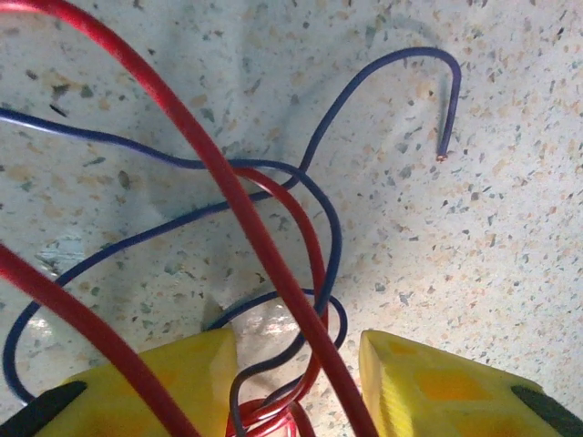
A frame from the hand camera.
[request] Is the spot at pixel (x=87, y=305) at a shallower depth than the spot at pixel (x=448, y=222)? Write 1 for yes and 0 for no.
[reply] 1
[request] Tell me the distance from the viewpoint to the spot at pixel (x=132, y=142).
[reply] I'd say 6.9 centimetres.
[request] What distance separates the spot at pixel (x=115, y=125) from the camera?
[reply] It's about 6.7 centimetres away.
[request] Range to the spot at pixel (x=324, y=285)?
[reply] It's 8.2 centimetres away.
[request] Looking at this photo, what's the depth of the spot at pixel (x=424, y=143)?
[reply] The camera is 9.5 centimetres from the spot at pixel (x=424, y=143).
